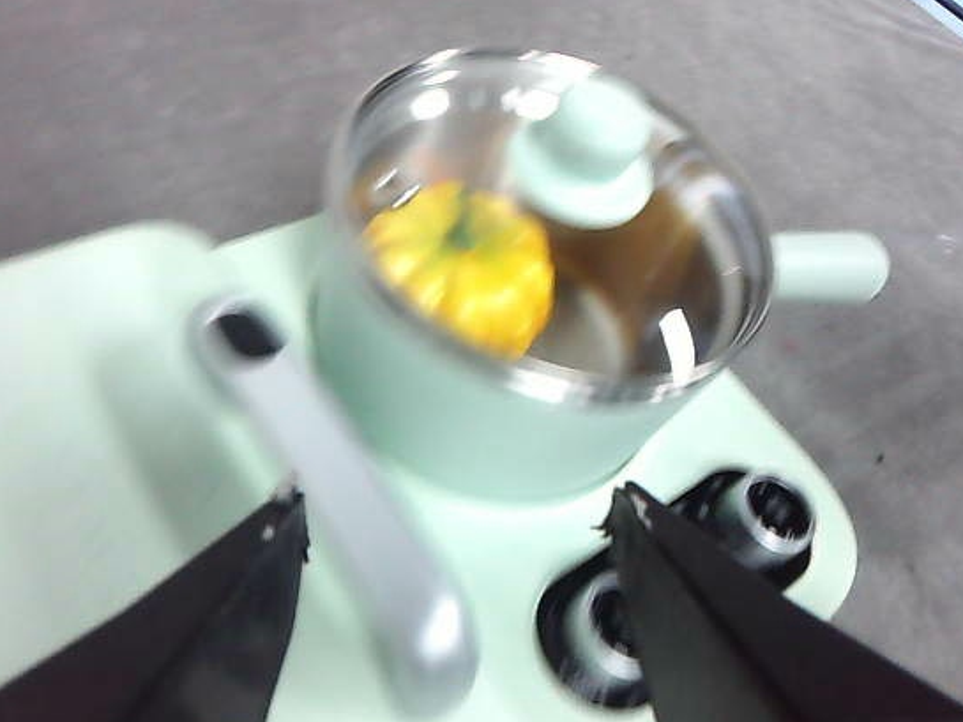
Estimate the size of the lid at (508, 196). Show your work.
Real size ≈ 15.3 cm
Edge pixels: (360, 105), (743, 341)
Apparent size = √((743 − 360)² + (341 − 105)²) = 450 px
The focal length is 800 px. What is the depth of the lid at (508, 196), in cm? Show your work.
Depth = focal length × real size / apparent size = 800 × 15.3 / 450 = 27.2 cm
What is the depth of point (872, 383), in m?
0.47
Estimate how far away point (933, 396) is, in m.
0.48
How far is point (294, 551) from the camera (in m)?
0.11
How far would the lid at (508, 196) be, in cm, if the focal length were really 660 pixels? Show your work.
Depth = focal length × real size / apparent size = 660 × 15.3 / 450 = 22.4 cm
